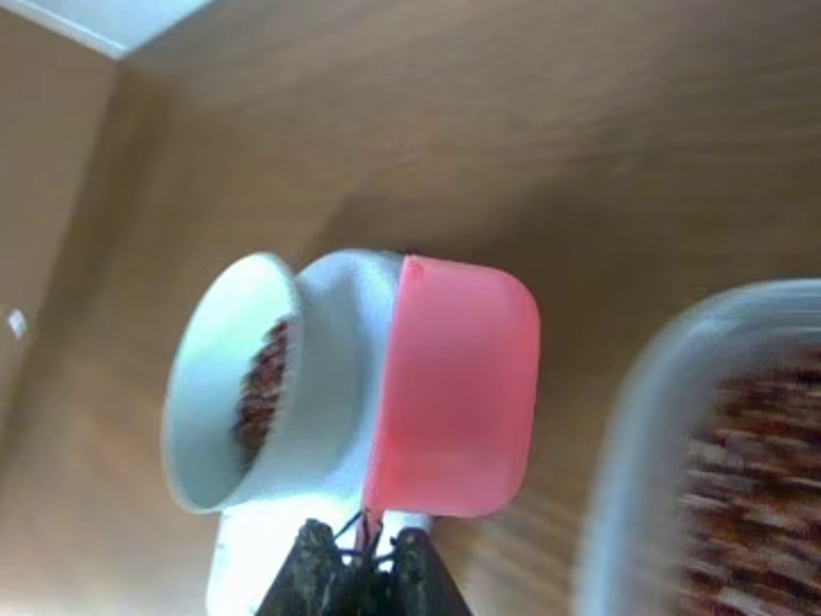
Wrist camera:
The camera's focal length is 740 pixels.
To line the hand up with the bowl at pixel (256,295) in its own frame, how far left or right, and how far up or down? left 2.5 inches and down 3.4 inches
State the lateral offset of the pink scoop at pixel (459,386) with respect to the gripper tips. right 0.5 inches
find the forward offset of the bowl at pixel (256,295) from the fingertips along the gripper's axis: approx. 10.8 inches
